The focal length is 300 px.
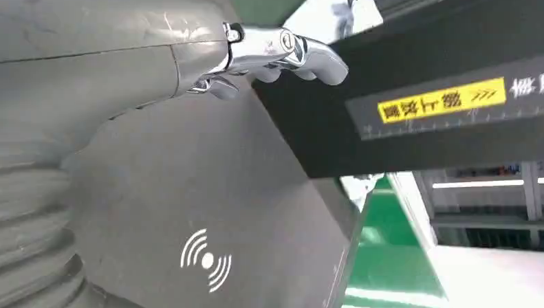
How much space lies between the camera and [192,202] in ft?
0.729

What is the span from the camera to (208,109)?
0.814 feet

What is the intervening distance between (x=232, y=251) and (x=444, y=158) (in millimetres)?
198

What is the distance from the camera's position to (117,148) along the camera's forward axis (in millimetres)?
184

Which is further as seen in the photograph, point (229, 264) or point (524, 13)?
point (229, 264)

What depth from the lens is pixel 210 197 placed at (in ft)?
0.775

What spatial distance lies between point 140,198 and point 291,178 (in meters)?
0.173

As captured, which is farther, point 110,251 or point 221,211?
point 221,211

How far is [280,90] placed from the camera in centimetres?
28.1

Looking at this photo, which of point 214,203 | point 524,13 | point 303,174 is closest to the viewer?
point 524,13

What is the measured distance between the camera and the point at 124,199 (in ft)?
0.599

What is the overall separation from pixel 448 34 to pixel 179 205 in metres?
0.216

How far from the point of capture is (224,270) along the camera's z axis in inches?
9.32

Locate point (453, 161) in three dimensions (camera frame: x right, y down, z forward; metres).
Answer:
(0.155, 0.006, 0.249)

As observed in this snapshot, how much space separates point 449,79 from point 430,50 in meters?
0.026

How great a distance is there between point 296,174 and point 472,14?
8.38 inches

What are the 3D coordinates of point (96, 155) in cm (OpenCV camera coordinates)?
(-10.4, 0.1, 17.3)

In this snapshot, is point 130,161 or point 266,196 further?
point 266,196

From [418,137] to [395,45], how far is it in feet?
0.271

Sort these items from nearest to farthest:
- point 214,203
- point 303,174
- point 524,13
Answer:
point 524,13 < point 214,203 < point 303,174

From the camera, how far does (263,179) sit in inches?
11.49

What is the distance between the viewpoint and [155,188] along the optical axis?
200mm

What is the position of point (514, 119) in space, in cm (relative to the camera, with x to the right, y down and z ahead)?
(17.1, -2.4, 20.6)
